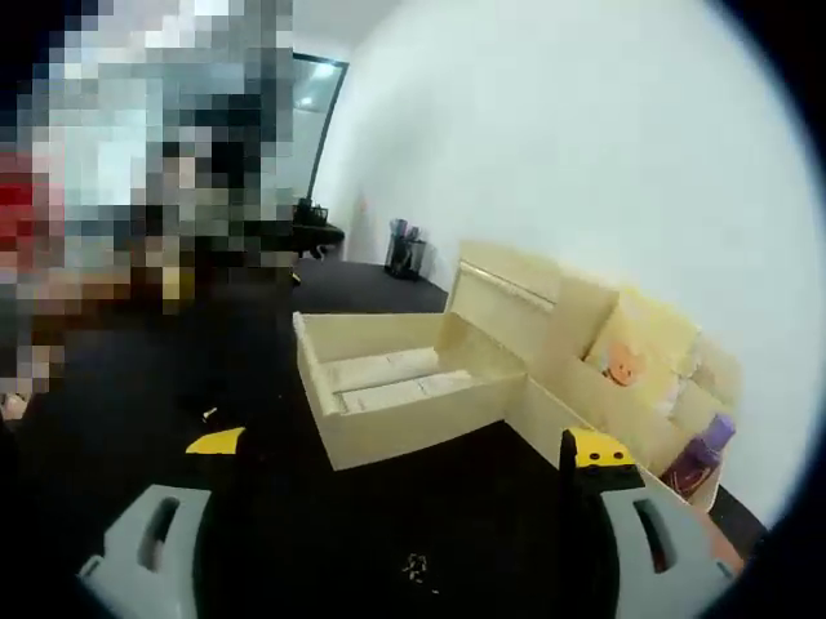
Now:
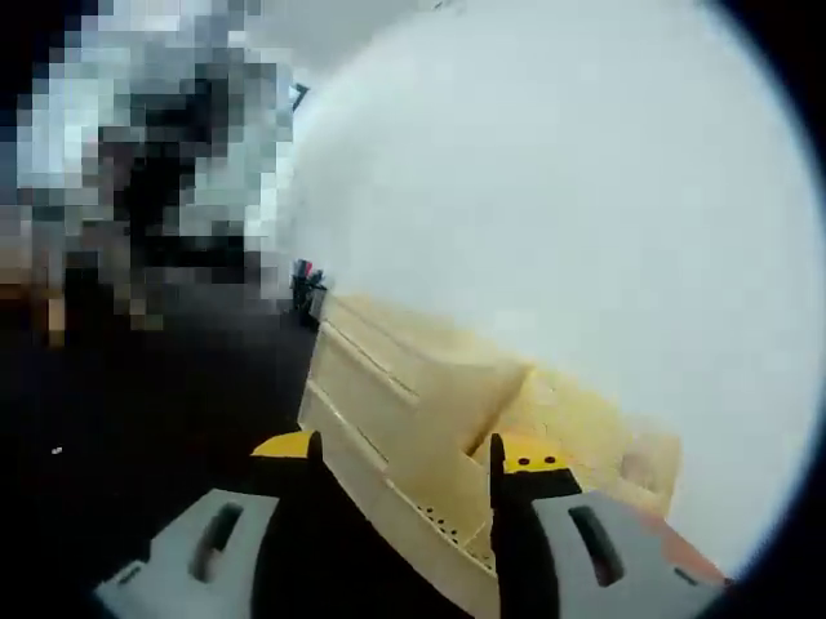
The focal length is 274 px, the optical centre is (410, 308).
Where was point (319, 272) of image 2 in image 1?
[415, 229]
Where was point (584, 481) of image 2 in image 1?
[669, 384]
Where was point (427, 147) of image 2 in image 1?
[498, 107]
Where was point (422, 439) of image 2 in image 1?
[555, 342]
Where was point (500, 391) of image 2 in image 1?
[600, 308]
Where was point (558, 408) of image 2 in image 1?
[645, 322]
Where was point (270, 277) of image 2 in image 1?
[357, 242]
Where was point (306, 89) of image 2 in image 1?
[346, 65]
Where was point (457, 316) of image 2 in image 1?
[553, 255]
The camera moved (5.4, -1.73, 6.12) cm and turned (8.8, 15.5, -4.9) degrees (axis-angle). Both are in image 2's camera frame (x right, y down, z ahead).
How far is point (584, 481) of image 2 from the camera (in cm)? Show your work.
In image 1: (669, 384)
Lens distortion: too large to triangulate
Depth: about 15.7 cm
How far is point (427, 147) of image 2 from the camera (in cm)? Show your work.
In image 1: (498, 107)
Lens distortion: too large to triangulate
Depth: about 51.0 cm
